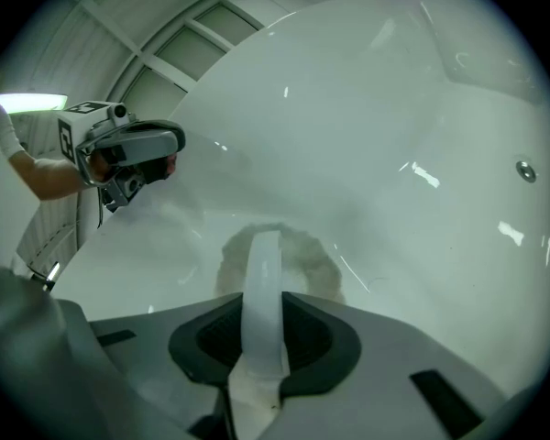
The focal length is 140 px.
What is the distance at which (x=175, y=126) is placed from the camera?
0.356ft

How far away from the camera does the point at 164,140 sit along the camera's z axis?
0.329 ft

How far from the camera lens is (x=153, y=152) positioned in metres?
0.103

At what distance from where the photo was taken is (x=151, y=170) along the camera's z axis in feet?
0.496

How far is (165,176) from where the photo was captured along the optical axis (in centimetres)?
17.2

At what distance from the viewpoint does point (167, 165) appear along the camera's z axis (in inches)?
6.32

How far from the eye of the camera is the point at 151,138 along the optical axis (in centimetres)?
9.3

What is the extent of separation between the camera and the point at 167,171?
0.167 meters
